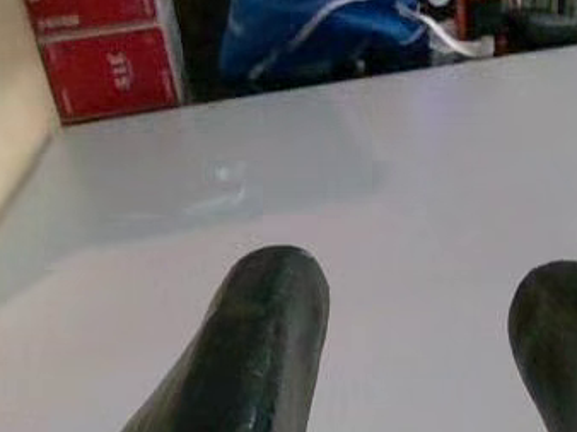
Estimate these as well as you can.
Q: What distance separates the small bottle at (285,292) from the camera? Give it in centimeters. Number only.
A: Not in view
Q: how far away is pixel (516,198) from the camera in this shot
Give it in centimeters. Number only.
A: 48.5
